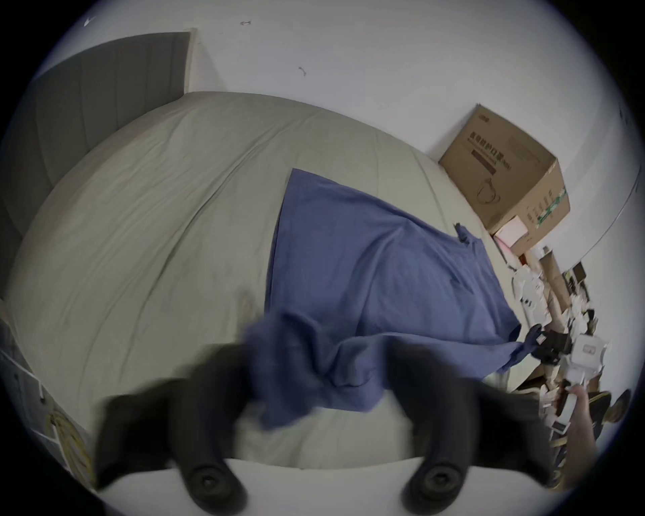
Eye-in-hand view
Operator: What's nearer the camera in this picture, pixel (198, 151) or pixel (376, 171)?
Robot: pixel (198, 151)
Operator: Guess how far pixel (195, 192) is from the lens. Measure in m.
Robot: ~0.229 metres
Operator: Estimate the distance that separates pixel (423, 233) and pixel (195, 192). Measure in m.
Robot: ~0.414 metres
Operator: Does pixel (249, 151) appear closer to the camera than pixel (331, 136) in this picture? Answer yes or no.
Robot: yes
Operator: What is the depth value of pixel (277, 163) (m)?
Robot: ~0.327 metres
Operator: Say the depth of pixel (423, 233). Measure in m.
Robot: ~0.355 metres
